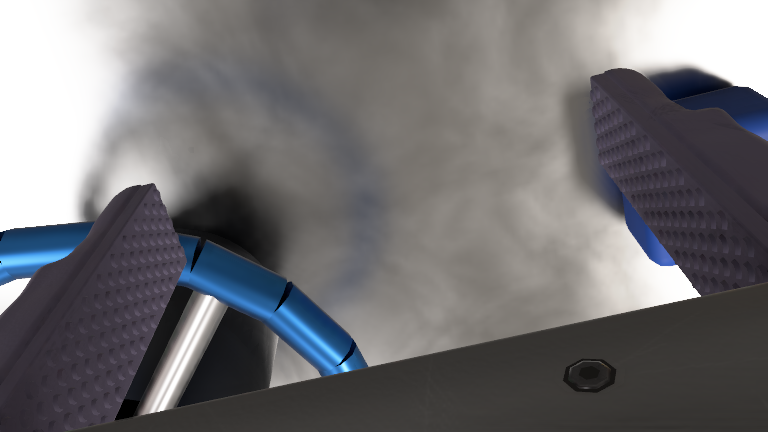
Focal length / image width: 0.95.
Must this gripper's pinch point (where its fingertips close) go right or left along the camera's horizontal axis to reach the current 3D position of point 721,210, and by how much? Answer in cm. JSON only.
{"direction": "right", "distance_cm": 5.2}

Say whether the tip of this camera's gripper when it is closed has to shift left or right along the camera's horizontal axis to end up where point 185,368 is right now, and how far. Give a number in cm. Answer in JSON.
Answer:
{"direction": "left", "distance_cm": 6.4}

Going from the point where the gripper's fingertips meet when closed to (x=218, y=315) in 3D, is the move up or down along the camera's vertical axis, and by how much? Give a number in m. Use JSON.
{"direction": "down", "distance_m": 0.043}

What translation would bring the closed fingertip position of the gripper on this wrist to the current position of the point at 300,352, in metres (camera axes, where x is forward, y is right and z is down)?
(0.052, -0.026, 0.055)

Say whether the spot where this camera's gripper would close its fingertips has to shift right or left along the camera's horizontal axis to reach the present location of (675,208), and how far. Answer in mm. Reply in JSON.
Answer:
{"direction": "right", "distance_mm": 54}

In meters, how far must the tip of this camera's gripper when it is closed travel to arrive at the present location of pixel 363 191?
0.14

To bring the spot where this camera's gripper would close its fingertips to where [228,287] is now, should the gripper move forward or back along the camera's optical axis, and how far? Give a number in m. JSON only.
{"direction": "forward", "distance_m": 0.038}

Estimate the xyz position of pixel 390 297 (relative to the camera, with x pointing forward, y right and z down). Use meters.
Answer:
(0.353, 0.003, 0.040)

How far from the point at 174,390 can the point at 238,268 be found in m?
0.05

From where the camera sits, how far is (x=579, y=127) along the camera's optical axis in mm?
317

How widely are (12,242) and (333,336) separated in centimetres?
10.2

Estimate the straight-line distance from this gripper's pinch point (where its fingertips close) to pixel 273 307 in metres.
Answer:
0.07

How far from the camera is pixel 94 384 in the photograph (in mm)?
135

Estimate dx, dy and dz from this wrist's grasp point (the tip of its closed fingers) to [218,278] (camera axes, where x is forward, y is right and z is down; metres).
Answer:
(0.037, -0.049, 0.030)

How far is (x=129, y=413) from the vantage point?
0.841 feet

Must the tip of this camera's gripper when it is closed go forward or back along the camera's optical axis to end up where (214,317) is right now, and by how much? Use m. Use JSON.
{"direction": "forward", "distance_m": 0.047}

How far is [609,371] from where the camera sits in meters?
0.07

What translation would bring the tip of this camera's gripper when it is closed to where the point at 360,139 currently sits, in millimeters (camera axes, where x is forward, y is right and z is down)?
(132, -9, -22)

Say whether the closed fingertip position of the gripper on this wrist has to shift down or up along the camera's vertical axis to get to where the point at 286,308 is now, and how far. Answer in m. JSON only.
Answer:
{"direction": "down", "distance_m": 0.040}

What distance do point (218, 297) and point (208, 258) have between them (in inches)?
0.52
